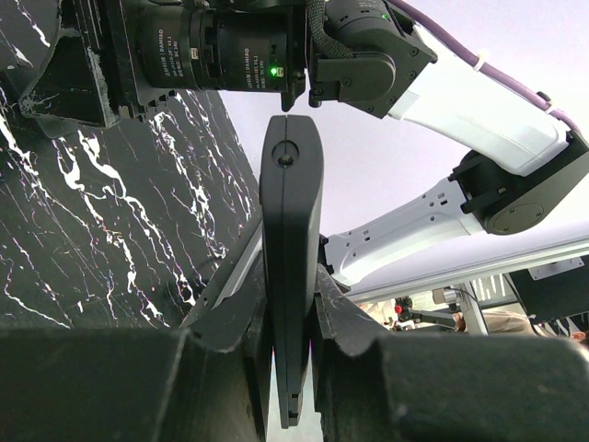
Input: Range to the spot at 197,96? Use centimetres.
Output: 59.1 cm.
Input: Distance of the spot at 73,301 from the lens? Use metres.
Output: 0.271 m.
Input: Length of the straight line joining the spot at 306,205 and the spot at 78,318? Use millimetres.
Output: 271 mm.
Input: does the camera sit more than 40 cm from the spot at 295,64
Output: No.
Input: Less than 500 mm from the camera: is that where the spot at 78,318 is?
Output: Yes.
